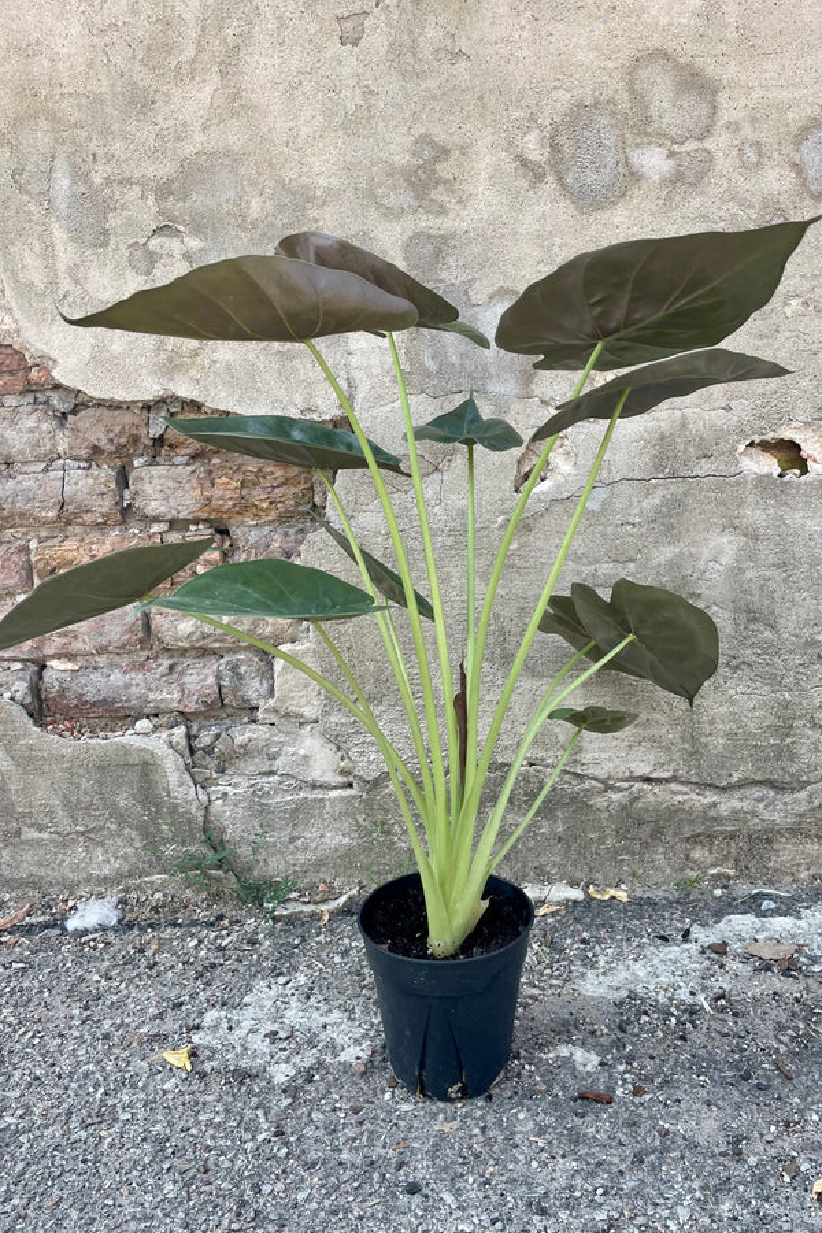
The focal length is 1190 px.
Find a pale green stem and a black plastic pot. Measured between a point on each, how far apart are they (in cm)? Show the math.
Pale green stem: at (411, 615), depth ≈ 107.1 cm
Black plastic pot: at (447, 1003), depth ≈ 105.0 cm
Offset across the image ≈ 34.4 cm
Depth offset = 107.1 - 105.0 = 2.1 cm
Total distance = sqrt(offset across the image^2 + depth offset^2) = sqrt(34.4^2 + 2.1^2) = 34.5 cm
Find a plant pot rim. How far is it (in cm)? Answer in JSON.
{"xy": [432, 958], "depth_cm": 108.3}
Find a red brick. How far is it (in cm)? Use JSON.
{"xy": [219, 491], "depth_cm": 139.4}
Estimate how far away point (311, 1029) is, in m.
1.194
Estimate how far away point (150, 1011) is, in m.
1.229
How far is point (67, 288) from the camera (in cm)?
133.8
